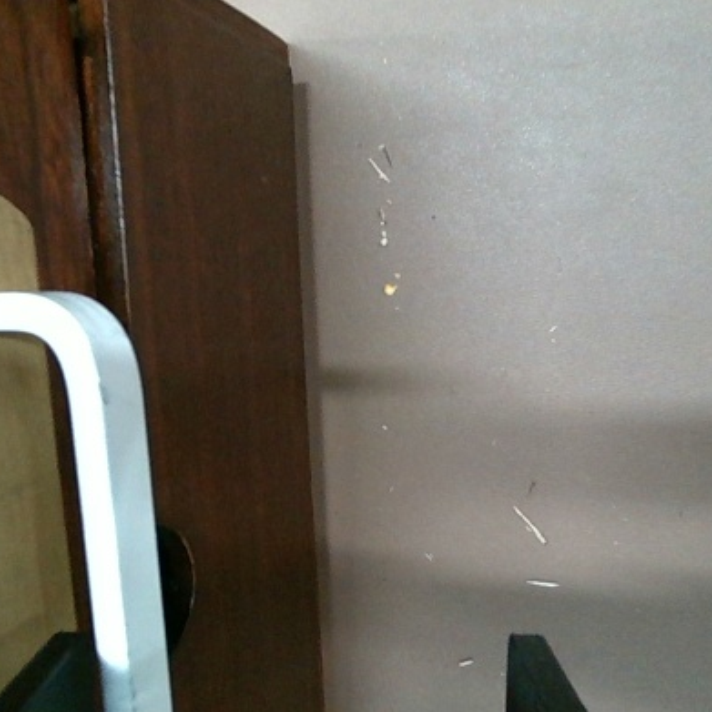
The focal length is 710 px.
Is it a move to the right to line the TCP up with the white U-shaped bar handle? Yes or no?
No
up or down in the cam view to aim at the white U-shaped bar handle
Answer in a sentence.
Camera frame says up.
